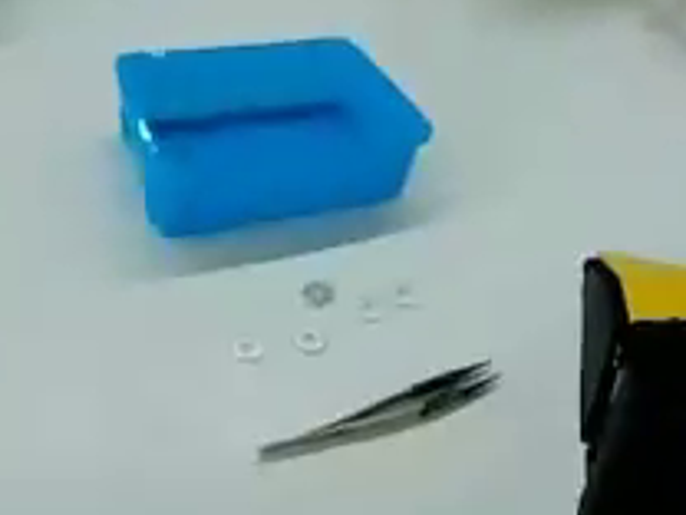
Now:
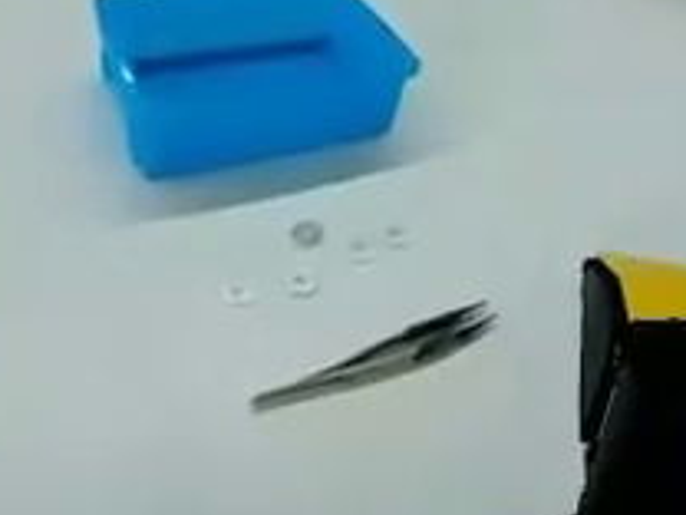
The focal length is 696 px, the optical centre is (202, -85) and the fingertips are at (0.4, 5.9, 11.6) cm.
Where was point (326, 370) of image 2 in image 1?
[332, 423]
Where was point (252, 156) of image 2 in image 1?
[266, 217]
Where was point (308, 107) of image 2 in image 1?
[321, 170]
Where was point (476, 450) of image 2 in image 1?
[475, 502]
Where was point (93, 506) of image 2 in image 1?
out of view
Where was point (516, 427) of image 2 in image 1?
[515, 475]
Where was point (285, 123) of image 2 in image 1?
[299, 185]
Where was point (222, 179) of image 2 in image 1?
[236, 239]
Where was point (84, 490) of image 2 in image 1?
out of view
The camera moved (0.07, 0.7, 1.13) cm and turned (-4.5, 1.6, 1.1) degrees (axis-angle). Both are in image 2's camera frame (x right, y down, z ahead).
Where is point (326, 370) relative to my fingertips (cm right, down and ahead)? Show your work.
Match in image 1: (332, 423)
Lens distortion: too large to triangulate
Estimated depth ≈ 25.0 cm
Right of the camera ≈ 5.3 cm
Down from the camera ≈ 19.5 cm
From the fingertips = (right, down, depth) - fingertips = (5.3, 19.5, 25.0) - (0.4, 5.9, 11.6) = (4.9, 13.6, 13.4) cm
Between the fingers? no
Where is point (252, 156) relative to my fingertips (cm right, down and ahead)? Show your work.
Match in image 1: (266, 217)
Lens distortion: too large to triangulate
Estimated depth ≈ 36.9 cm
Right of the camera ≈ 2.7 cm
Down from the camera ≈ 13.3 cm
From the fingertips = (right, down, depth) - fingertips = (2.7, 13.3, 36.9) - (0.4, 5.9, 11.6) = (2.3, 7.4, 25.3) cm
Between the fingers? no
